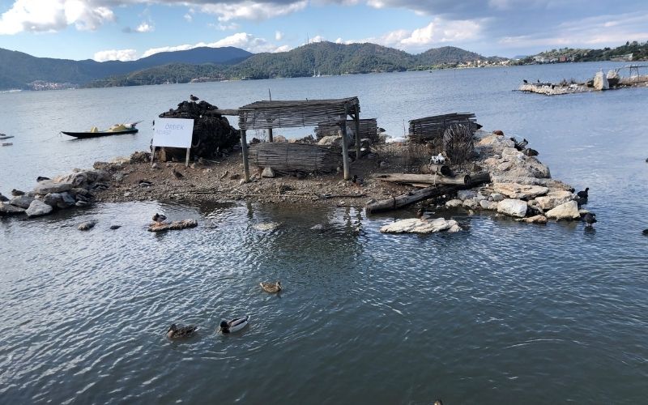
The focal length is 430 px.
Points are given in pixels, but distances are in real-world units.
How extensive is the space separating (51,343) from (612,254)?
66.2 feet

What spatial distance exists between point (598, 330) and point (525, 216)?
9.32m

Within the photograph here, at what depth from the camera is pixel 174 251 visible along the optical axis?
64.4 feet

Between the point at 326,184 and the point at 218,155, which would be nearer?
the point at 326,184

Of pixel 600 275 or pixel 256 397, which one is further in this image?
pixel 600 275

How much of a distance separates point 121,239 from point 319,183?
11817 millimetres

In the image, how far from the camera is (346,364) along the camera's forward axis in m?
11.6

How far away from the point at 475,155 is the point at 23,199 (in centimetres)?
3075

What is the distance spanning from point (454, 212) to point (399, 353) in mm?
12264

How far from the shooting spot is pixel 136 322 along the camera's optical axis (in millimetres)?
14203

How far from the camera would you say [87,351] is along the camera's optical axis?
1287 centimetres

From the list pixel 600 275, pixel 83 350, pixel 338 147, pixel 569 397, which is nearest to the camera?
pixel 569 397

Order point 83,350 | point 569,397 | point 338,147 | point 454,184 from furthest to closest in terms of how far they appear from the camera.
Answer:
1. point 338,147
2. point 454,184
3. point 83,350
4. point 569,397

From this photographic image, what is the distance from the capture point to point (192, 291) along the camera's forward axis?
626 inches

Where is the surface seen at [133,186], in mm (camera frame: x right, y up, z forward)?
(-13308, 1102, 30156)

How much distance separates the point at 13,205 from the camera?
26.8 meters

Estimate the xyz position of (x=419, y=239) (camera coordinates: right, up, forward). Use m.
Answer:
(4.32, -1.66, 19.45)

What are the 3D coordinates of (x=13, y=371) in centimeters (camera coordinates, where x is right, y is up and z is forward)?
(-875, -476, 1217)

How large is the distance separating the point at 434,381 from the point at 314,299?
17.2 feet

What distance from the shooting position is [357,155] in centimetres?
3173

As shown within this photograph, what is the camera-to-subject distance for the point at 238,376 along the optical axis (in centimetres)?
1140

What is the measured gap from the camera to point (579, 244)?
1806 cm

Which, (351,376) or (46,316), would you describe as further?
(46,316)
